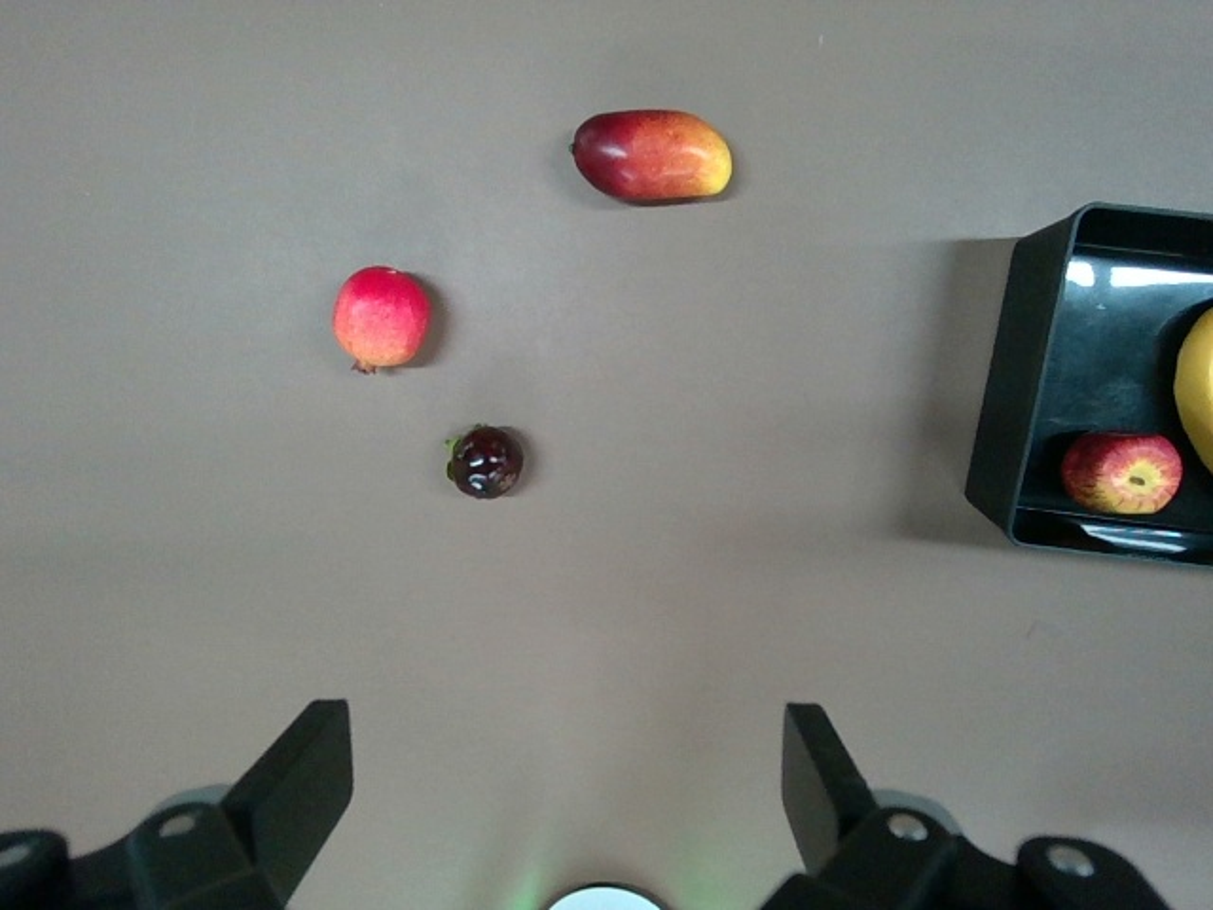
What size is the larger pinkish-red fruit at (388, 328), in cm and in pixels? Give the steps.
Actual size ≈ 7.6 cm
Edge pixels: (355, 273), (407, 359)
Size in the image = sqrt((407 - 355)^2 + (359 - 273)^2) = 100 px
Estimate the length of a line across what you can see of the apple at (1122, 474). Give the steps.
Actual size ≈ 6.1 cm
Edge pixels: (1122, 433), (1122, 512)
Size in the image = 512 - 433 = 79 px
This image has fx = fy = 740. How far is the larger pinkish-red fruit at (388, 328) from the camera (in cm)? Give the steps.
Distance from the camera = focal length * actual size / size in the image = 740 * 7.6 / 100 = 56.2 cm
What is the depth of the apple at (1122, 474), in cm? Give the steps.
Distance from the camera = focal length * actual size / size in the image = 740 * 6.1 / 79 = 57.1 cm
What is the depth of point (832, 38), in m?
0.57
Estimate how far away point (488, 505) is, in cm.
65.4
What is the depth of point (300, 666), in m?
0.69
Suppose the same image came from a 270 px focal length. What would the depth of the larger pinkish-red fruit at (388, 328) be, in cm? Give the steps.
Distance from the camera = focal length * actual size / size in the image = 270 * 7.6 / 100 = 20.5 cm
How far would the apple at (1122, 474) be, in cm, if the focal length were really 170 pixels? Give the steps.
Distance from the camera = focal length * actual size / size in the image = 170 * 6.1 / 79 = 13.1 cm
